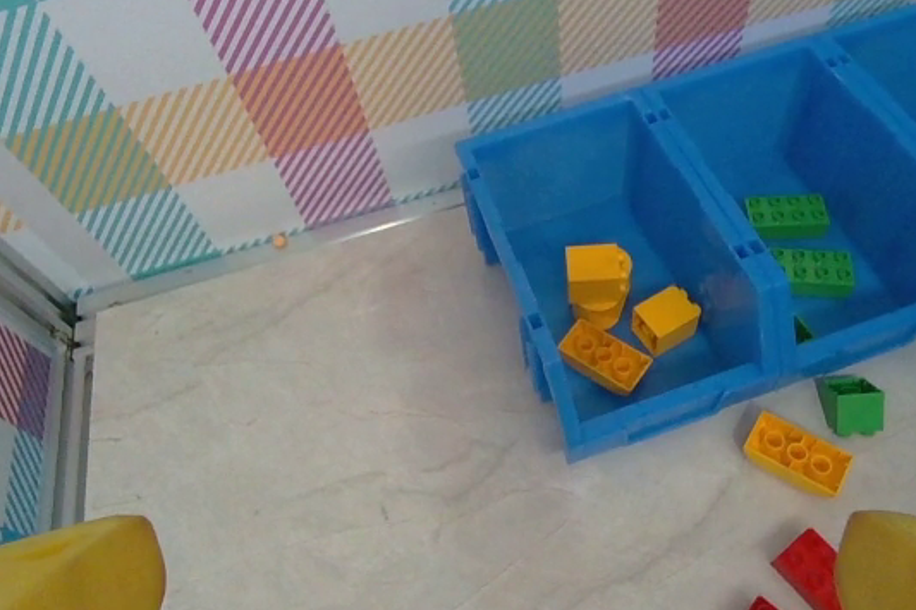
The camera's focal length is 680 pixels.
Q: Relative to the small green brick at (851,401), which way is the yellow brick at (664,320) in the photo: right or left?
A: Left
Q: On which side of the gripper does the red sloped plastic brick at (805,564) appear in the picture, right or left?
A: Right
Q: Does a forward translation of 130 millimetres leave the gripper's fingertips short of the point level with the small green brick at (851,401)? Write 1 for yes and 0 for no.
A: 1
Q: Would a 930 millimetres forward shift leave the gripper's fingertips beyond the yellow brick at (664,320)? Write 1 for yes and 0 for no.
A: 1
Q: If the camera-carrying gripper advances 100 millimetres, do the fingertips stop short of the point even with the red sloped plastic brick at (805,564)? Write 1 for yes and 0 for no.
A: 1
